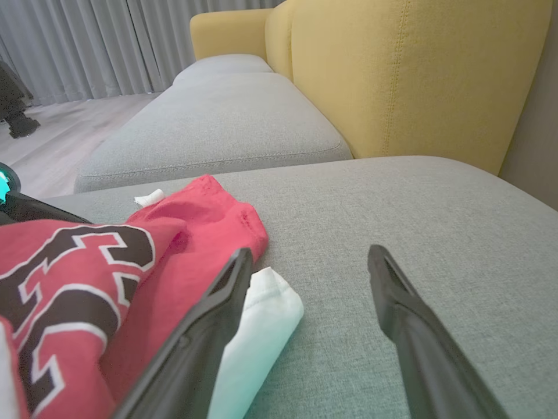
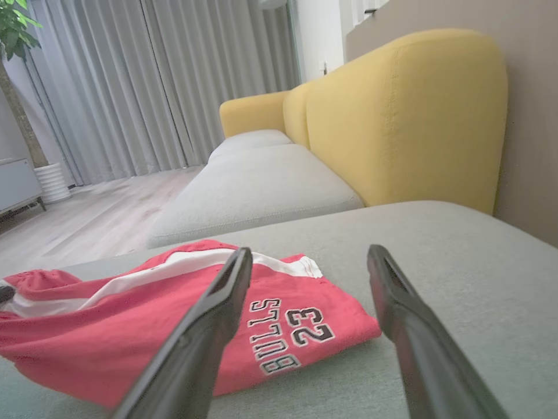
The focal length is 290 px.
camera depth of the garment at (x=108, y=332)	20.4cm
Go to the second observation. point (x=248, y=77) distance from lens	356.3cm
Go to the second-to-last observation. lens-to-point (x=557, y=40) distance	46.9cm
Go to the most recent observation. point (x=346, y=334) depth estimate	22.7cm
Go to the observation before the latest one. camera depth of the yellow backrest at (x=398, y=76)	49.2cm
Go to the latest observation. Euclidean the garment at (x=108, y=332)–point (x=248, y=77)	374.2cm
